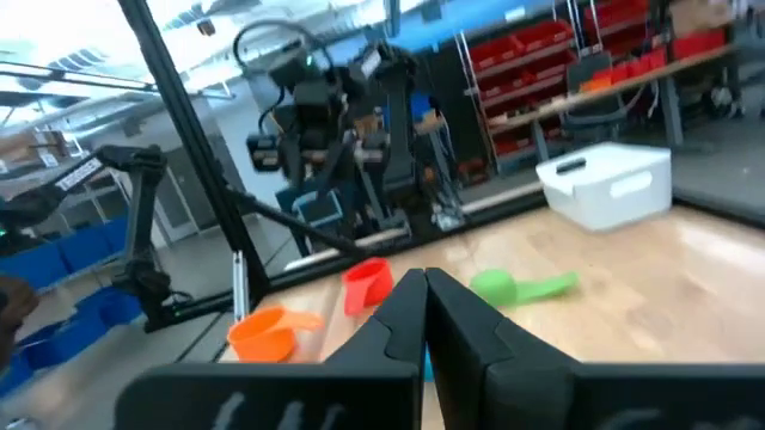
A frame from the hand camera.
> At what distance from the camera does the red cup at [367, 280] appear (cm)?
55.8cm
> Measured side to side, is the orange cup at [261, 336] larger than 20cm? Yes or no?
no
